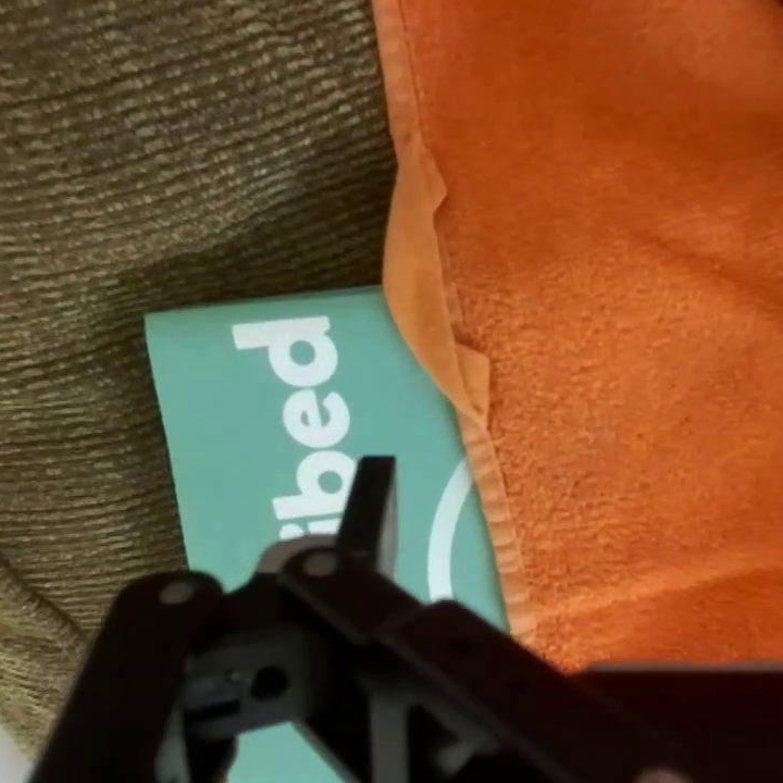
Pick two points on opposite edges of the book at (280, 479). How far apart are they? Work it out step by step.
Physical size: about 7.9 cm
Edge pixels: (178, 499), (462, 446)
Size in the image = sqrt((462 - 178)^2 + (499 - 446)^2) = 289 px
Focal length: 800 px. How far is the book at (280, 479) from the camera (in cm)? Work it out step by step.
Distance from the camera = focal length * physical size / size in the image = 800 * 7.9 / 289 = 21.9 cm
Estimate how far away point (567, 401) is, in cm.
21.5
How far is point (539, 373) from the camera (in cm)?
21.4
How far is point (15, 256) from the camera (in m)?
0.20
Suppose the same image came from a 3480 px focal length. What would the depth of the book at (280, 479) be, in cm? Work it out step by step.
Distance from the camera = focal length * physical size / size in the image = 3480 * 7.9 / 289 = 95.1 cm
